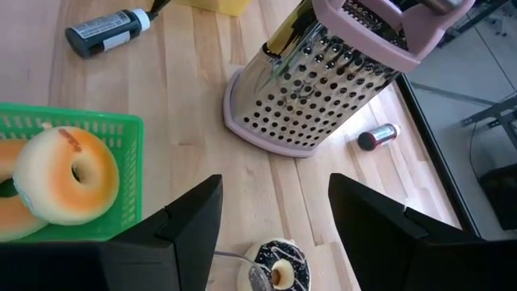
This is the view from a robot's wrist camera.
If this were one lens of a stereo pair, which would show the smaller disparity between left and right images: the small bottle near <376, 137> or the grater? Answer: the small bottle
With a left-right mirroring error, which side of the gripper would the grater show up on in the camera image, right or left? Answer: left
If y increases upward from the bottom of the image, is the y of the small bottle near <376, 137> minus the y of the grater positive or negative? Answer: negative
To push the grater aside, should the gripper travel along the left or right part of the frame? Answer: right
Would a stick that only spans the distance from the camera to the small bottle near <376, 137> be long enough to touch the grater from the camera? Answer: yes
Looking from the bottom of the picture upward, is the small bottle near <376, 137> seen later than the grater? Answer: no
